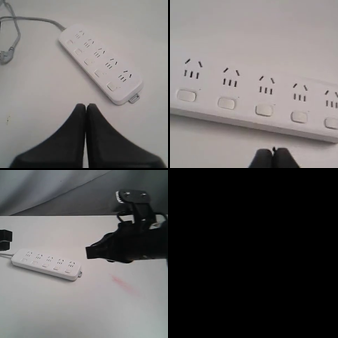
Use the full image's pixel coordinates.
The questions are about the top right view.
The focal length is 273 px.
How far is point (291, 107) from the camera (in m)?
0.30
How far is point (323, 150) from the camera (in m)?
0.33
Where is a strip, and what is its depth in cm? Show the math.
Position in the image: (245, 93)
Edge pixels: (241, 126), (252, 67)
Size in pixels = sqrt((252 - 241)^2 + (126 - 67)^2) = 60 px
Actual size ≈ 6.7 cm
Depth = focal length * actual size / size in pixels = 273 * 6.7 / 60 = 30.5 cm
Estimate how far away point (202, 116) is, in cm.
28.7
